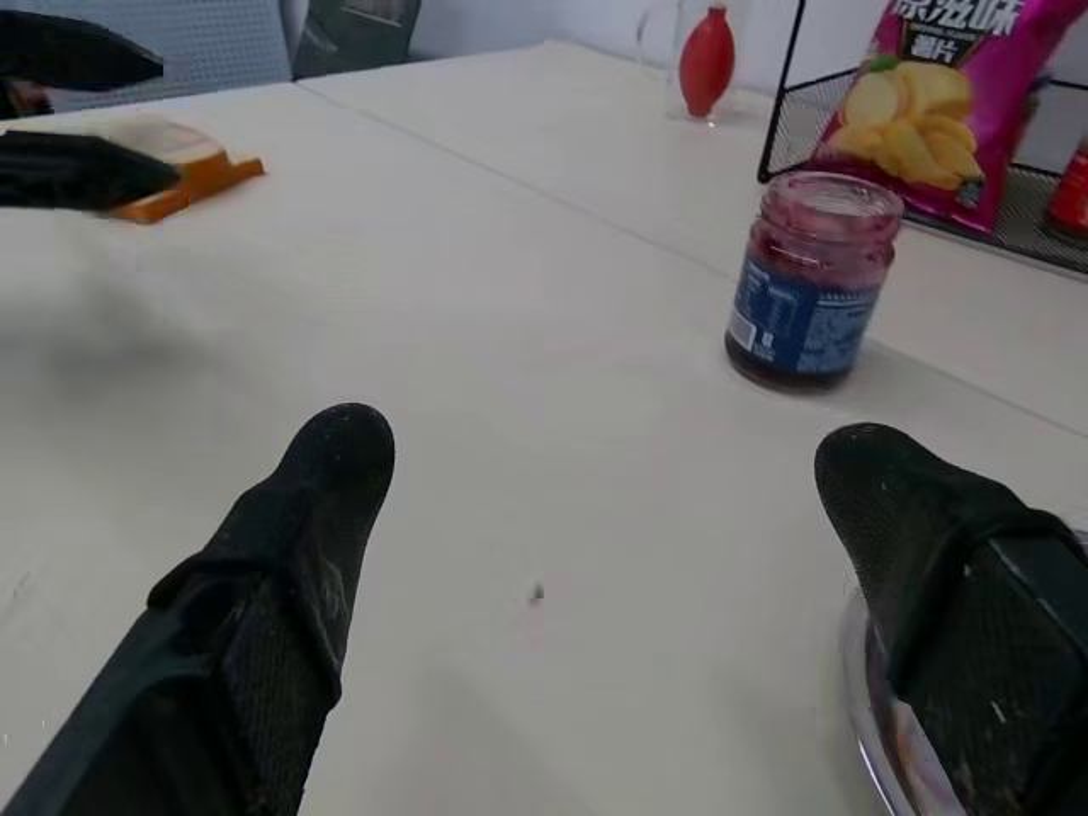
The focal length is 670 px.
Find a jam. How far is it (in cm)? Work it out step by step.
Position in the image: (813, 274)
Opposite edges: (786, 385), (839, 175)
Apparent span = sqrt((839 - 786)^2 + (385 - 175)^2) = 217 px
Physical span ≈ 8.9 cm
Distance = focal length * physical span / apparent span = 670 * 8.9 / 217 = 27.5 cm
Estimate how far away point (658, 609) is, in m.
0.202
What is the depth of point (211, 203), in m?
0.441
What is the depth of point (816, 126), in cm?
52.7
